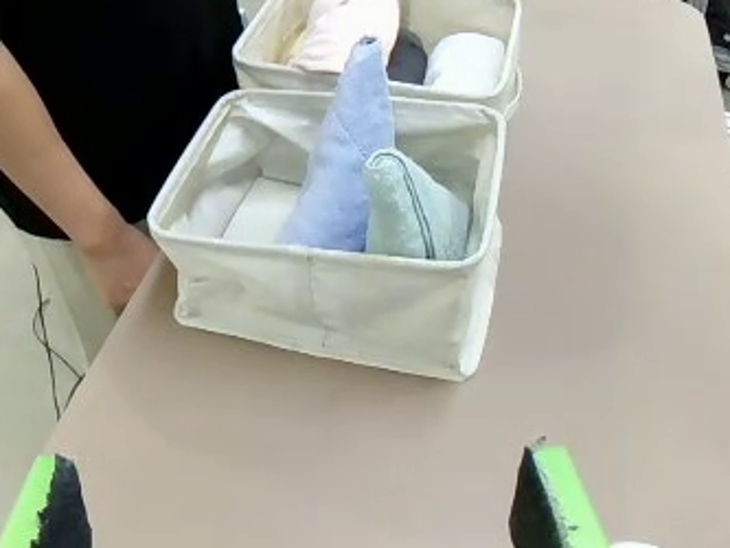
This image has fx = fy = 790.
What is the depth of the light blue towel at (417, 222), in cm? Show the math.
Actual size ≈ 7.0 cm
Endpoints: (417, 165), (417, 257)
Apparent size = 257 - 165 = 92 px
Depth = focal length × actual size / apparent size = 790 × 7.0 / 92 = 60.1 cm
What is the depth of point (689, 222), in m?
0.776
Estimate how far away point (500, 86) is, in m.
0.732
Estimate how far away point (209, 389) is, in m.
0.675
